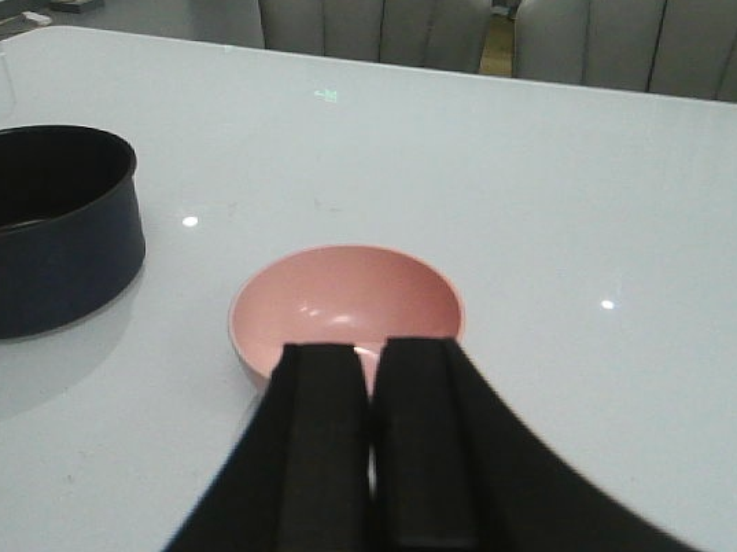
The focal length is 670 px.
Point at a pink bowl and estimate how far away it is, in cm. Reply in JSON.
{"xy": [346, 297], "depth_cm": 43.9}
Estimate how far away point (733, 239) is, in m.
0.548
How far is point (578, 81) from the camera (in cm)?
122.3
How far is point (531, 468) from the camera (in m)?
0.081
